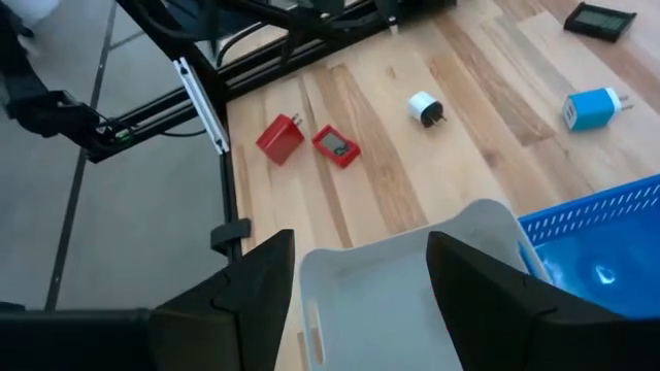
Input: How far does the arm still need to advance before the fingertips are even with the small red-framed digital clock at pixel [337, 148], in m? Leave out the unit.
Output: 0.343
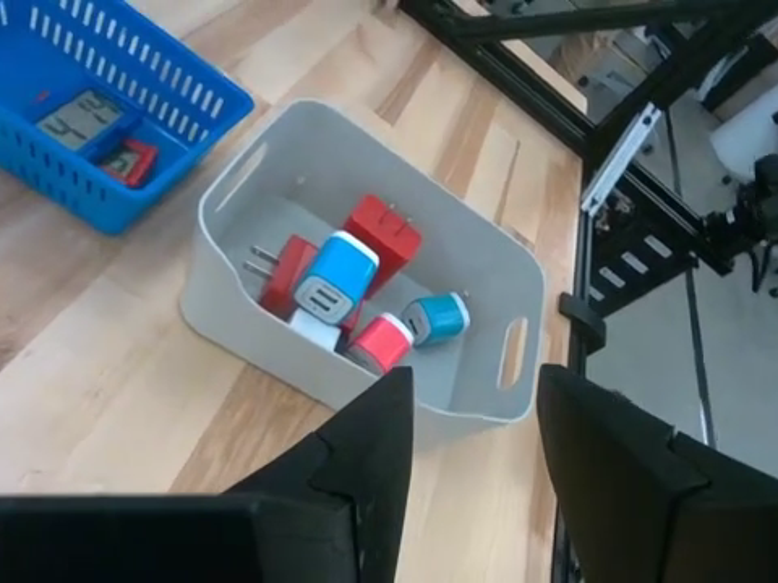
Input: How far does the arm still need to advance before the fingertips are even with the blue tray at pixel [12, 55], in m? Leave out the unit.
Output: 0.233
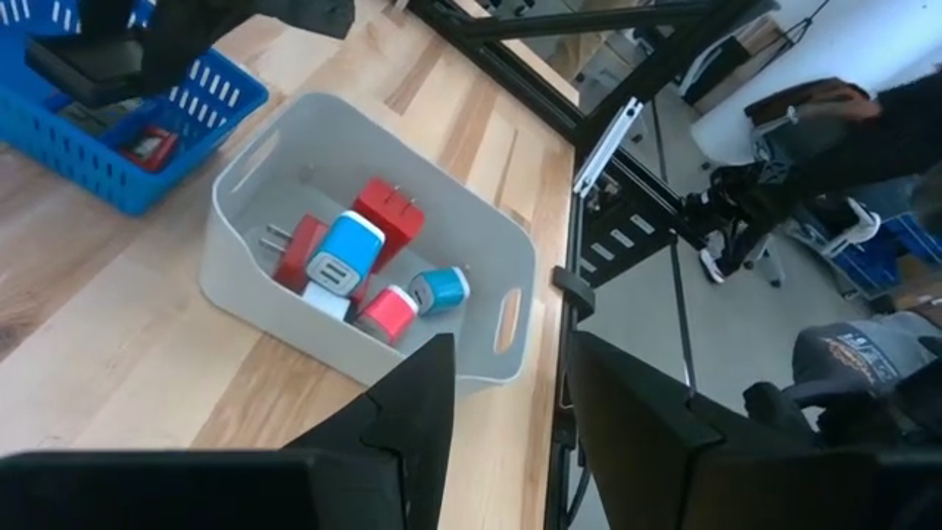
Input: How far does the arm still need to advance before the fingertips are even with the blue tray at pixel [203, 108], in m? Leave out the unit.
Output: 0.245
